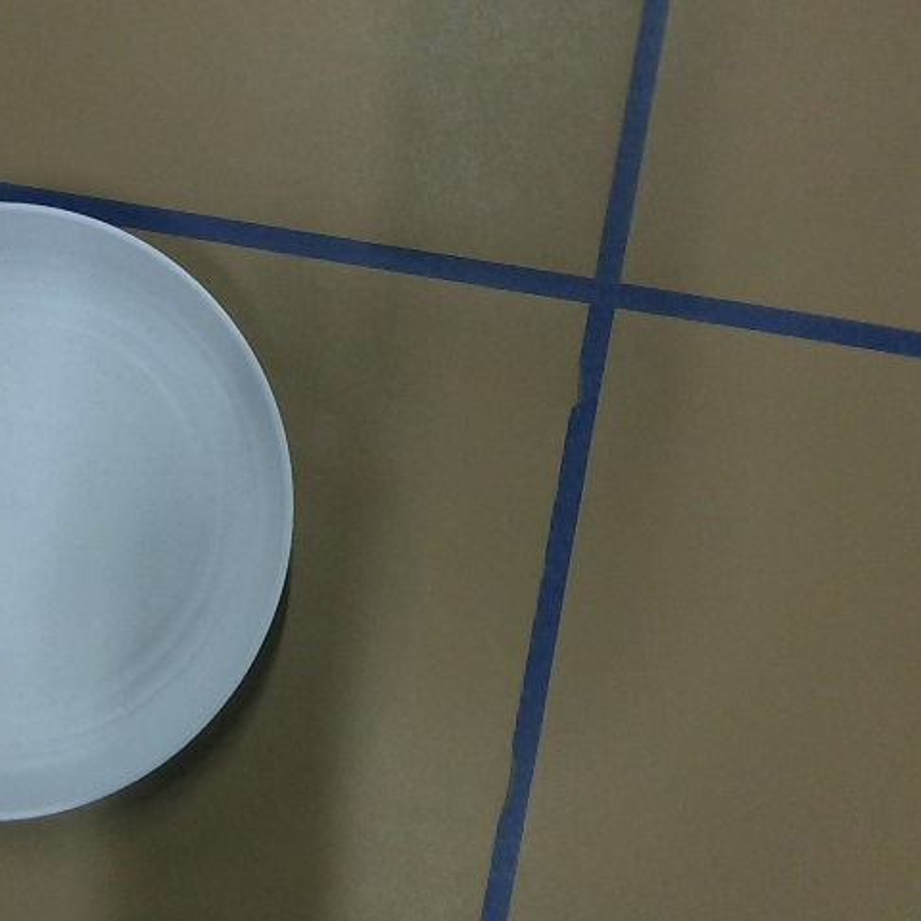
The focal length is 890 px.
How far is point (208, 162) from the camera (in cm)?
35.7
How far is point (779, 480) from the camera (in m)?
0.34
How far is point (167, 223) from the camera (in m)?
0.36
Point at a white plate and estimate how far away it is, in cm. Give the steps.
Location: (16, 471)
Edge pixels: (14, 204), (14, 816)
Span in pixels = 816 - 204 = 612 px
Physical span ≈ 22.7 cm
Distance from the camera = focal length · physical span / span in pixels = 890 · 22.7 / 612 = 33.0 cm
